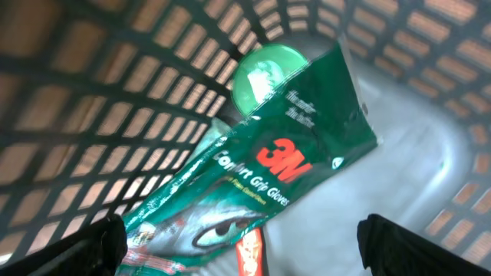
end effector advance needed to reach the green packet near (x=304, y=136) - 4.0 in
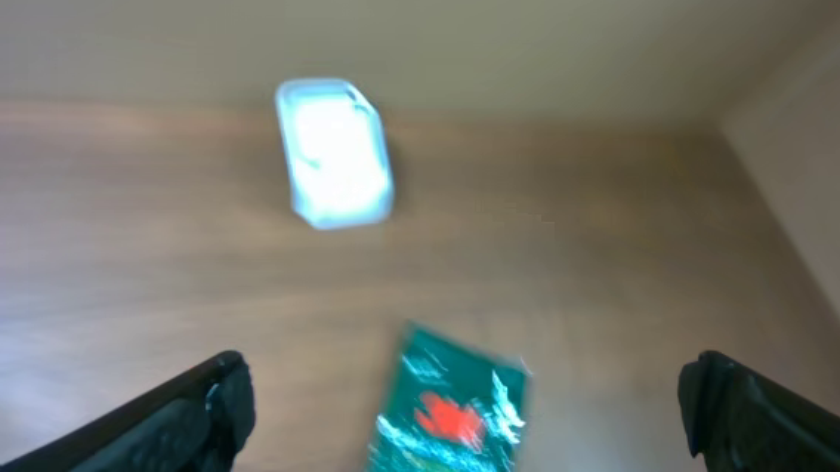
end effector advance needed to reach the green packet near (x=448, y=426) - 9.3 in
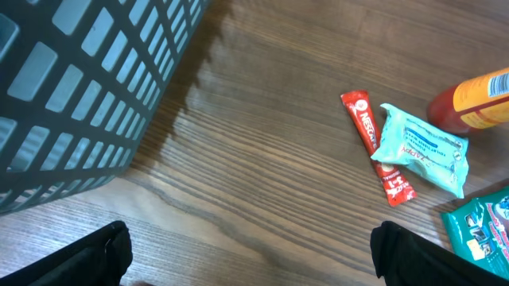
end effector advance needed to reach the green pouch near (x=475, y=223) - 6.6 in
